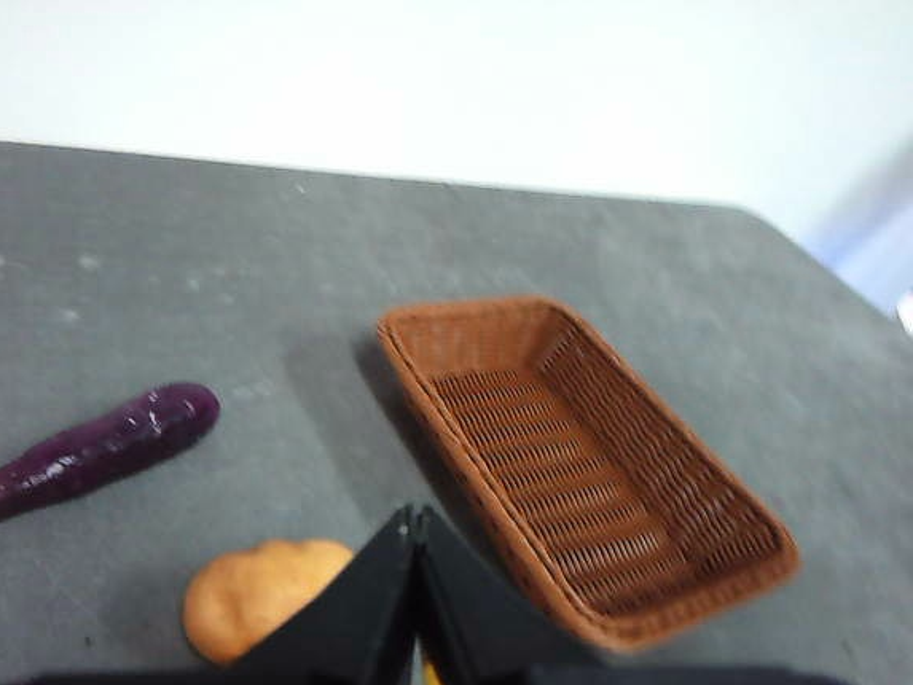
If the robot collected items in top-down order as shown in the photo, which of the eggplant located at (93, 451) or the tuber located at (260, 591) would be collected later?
The tuber.
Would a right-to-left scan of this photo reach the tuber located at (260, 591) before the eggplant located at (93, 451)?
Yes.
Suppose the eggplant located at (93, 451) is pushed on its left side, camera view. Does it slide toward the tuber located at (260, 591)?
Yes.
